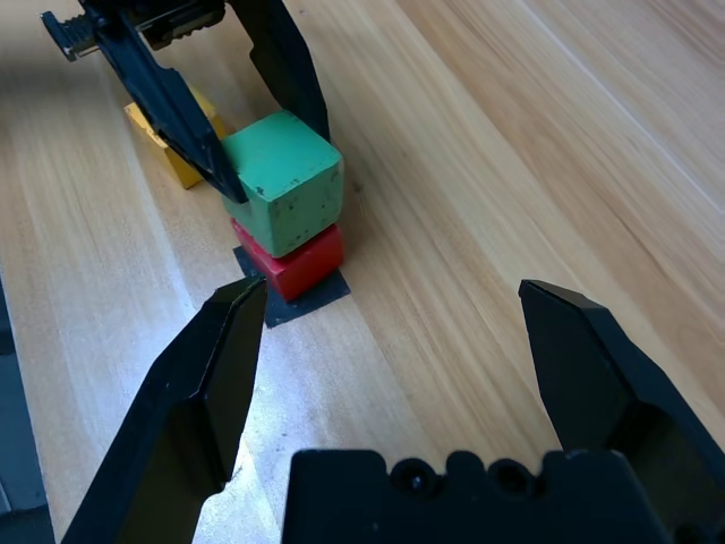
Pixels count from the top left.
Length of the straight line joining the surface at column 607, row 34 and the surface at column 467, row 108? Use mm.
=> 140 millimetres
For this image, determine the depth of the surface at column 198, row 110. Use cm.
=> 16.8 centimetres
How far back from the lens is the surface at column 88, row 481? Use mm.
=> 209 millimetres
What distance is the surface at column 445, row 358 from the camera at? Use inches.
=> 9.2 inches
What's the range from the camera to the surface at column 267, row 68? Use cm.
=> 20.7 centimetres
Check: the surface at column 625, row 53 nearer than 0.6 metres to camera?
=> Yes
